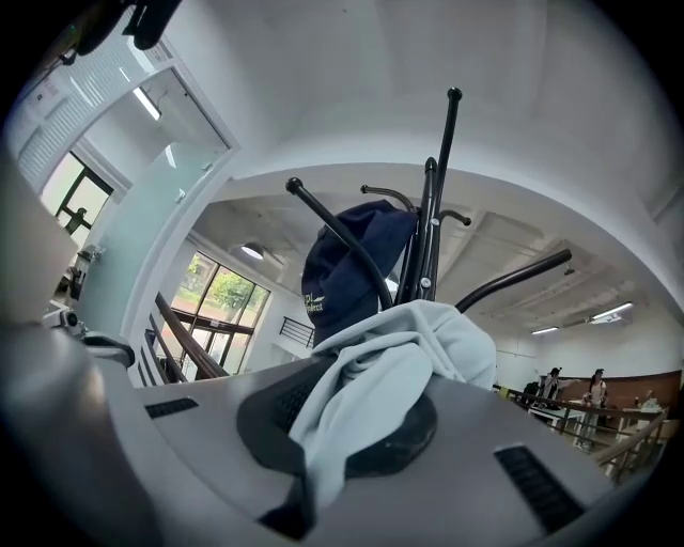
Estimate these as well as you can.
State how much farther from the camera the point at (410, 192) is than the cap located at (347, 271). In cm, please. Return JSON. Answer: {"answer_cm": 58.3}
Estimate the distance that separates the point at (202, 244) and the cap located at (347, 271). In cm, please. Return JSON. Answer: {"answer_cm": 451.2}
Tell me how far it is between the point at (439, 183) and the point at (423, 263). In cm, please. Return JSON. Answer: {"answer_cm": 14.0}
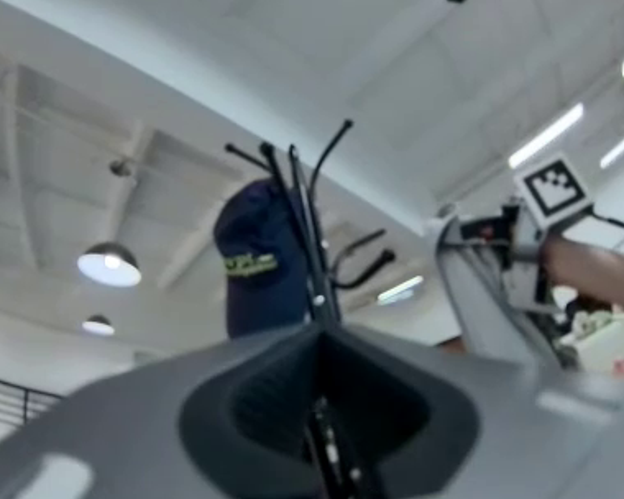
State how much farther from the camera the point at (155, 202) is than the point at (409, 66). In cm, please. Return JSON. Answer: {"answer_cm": 101.9}
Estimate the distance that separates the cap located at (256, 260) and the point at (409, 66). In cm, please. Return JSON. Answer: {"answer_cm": 286.9}
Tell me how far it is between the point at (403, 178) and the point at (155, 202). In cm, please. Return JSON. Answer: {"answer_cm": 335.4}
